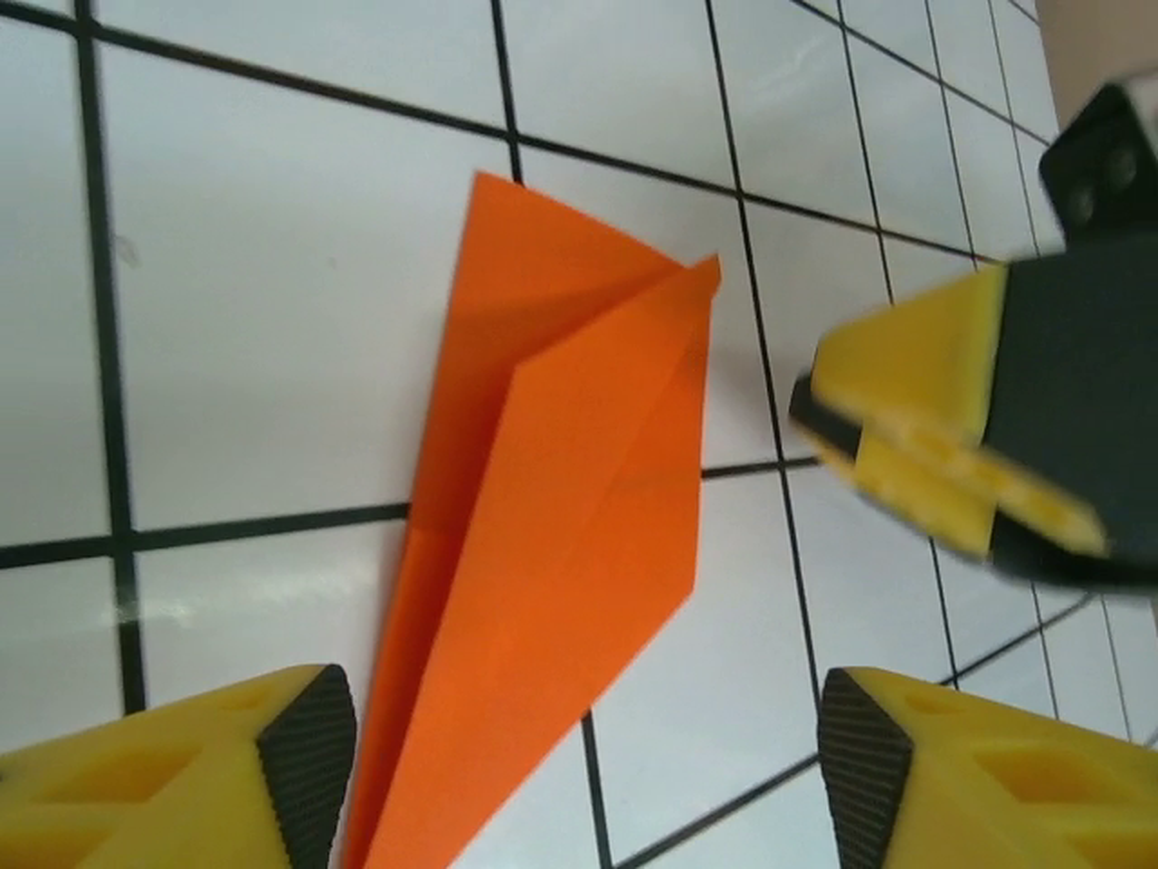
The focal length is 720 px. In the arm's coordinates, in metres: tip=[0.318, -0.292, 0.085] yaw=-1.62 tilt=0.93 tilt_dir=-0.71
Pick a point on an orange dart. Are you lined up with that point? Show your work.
Orange dart: pixel (561, 525)
Going straight down, the gripper lands at: (354, 659)
Error right in the picture ≈ 0.051 m
Error up in the picture ≈ 0.032 m
Picture right, in the arm's axes = (cos(yaw), sin(yaw)) = (cos(-1.62), sin(-1.62)) = (-0.049, -0.999)
Picture up, in the arm's axes = (-sin(yaw), cos(yaw)) = (0.999, -0.049)
Move = error right · picture right + error up · picture up = 0.051 · (-0.049, -0.999) + 0.032 · (0.999, -0.049) = (0.029, -0.053) m
Goal = tip + move = (0.318, -0.292) + (0.029, -0.053) = (0.347, -0.345) m
Distance to move = √(0.029² + (-0.053)²) = 0.060 m
Lined up (within 0.02 m)? 0.060 ≥ 0.02, so no
